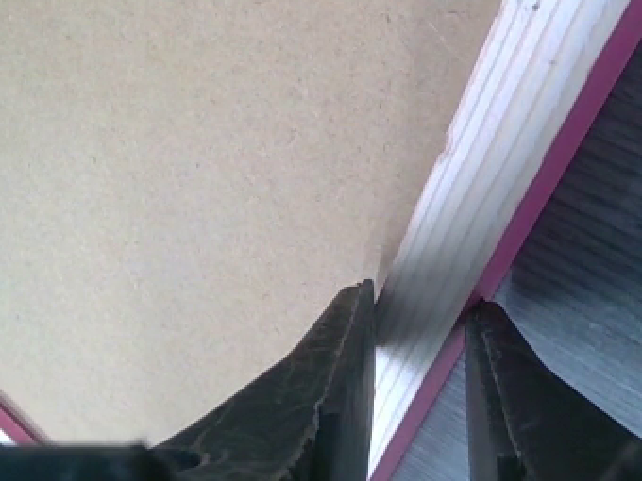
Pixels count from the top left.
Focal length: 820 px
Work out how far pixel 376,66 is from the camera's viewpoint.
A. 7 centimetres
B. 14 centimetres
B. 14 centimetres
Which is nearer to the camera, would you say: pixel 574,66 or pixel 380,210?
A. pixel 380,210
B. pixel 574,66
B. pixel 574,66
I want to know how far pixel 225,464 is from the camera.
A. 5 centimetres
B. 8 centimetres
B. 8 centimetres
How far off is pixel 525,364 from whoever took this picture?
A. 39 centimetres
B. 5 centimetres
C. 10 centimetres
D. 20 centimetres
C. 10 centimetres
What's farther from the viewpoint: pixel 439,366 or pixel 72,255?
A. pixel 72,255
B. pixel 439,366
A. pixel 72,255
